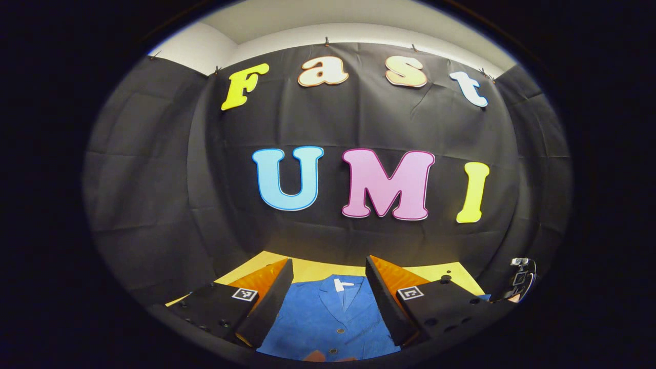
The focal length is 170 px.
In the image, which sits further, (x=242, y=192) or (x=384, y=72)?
(x=242, y=192)

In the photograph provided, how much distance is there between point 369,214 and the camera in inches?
24.99

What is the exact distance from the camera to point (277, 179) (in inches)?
26.80

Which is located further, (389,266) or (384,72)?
(384,72)

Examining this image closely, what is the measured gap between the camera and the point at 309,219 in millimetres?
706

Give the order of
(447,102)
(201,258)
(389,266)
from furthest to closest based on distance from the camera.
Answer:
1. (201,258)
2. (447,102)
3. (389,266)

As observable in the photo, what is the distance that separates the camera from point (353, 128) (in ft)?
1.86

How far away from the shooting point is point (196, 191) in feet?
2.26

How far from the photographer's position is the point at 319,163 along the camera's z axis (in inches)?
24.81

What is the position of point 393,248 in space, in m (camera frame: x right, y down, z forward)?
(0.290, 0.300, 0.648)

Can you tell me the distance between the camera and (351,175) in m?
0.61

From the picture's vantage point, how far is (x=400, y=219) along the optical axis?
61.0 cm

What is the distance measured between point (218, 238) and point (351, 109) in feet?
3.34

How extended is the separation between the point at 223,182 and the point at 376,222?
31.58 inches

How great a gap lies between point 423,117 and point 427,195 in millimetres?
344

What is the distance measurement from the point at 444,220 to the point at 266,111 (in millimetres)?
953

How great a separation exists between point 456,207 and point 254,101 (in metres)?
1.06

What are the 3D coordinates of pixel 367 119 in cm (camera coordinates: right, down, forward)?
(14.5, -29.3, 54.7)

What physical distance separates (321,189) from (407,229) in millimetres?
410

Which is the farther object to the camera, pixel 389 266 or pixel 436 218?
pixel 436 218

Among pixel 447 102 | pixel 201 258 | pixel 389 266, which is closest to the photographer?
pixel 389 266

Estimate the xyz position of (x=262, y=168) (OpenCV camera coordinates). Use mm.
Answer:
(-292, -105, 683)

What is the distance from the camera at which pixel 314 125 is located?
0.60 m
